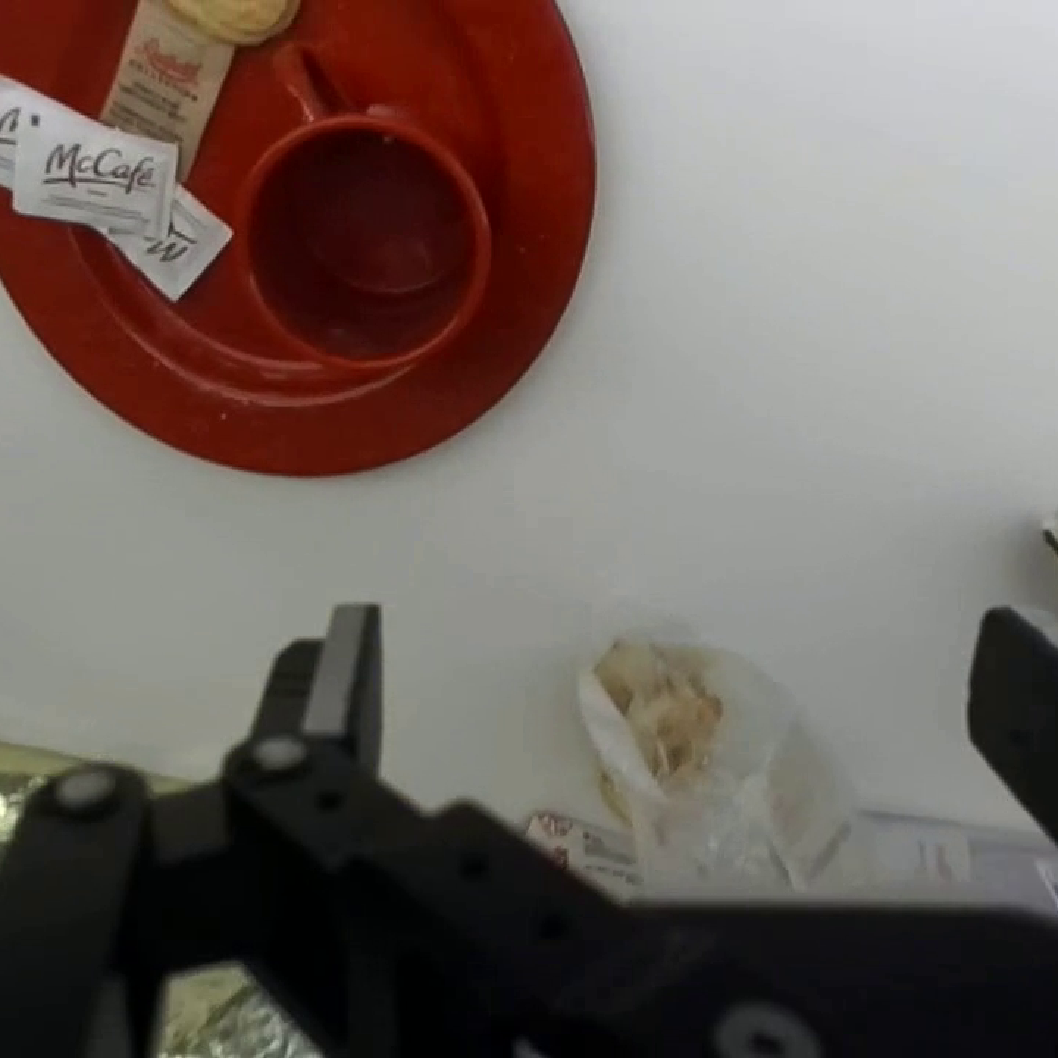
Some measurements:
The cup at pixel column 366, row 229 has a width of 0.089 m.
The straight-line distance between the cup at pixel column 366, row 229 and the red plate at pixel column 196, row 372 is 0.102 m.
